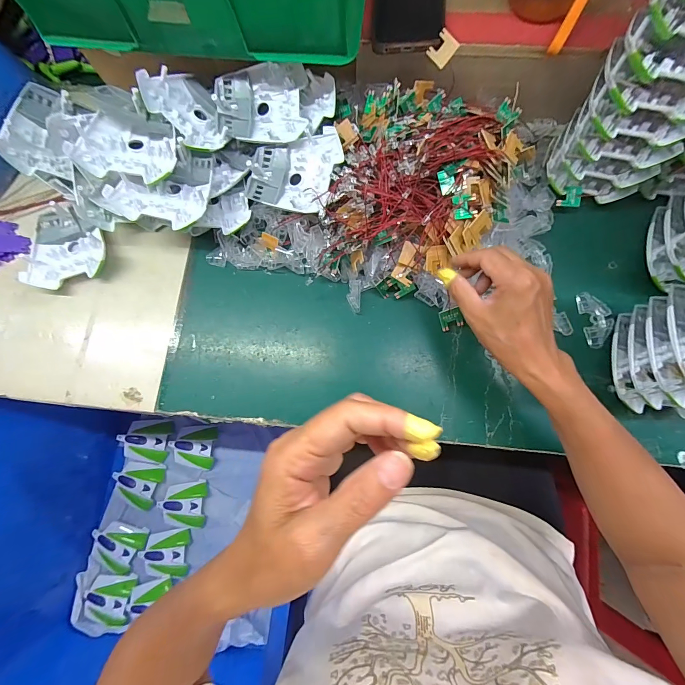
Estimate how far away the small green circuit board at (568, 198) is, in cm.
39.9
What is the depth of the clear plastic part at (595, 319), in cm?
38.3
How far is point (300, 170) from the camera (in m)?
0.369
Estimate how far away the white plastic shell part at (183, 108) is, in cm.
38.5
